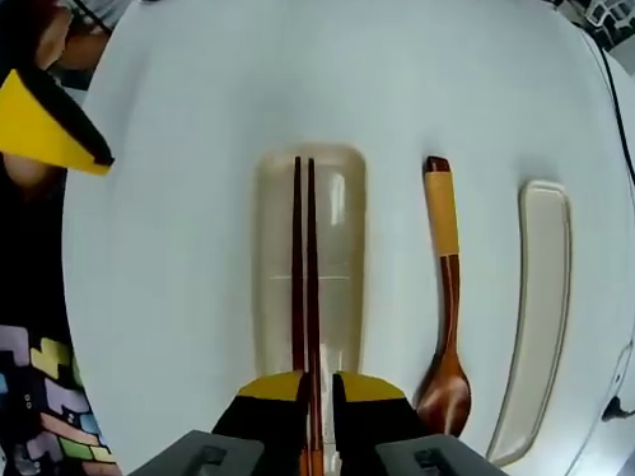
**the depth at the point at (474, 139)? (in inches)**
The point at (474, 139) sits about 5.5 inches away.

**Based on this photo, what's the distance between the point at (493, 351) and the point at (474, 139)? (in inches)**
roughly 5.4 inches

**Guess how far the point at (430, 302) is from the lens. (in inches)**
It's 5.5 inches away.

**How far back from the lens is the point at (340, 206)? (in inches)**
It's 5.5 inches away.

